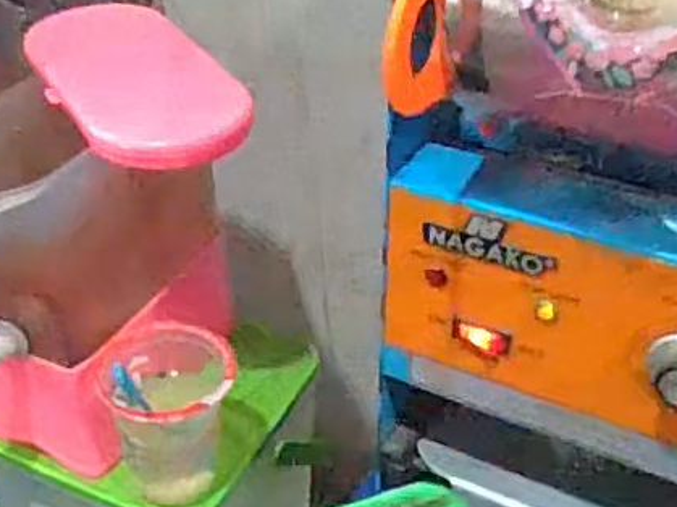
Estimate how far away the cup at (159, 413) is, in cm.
65.1
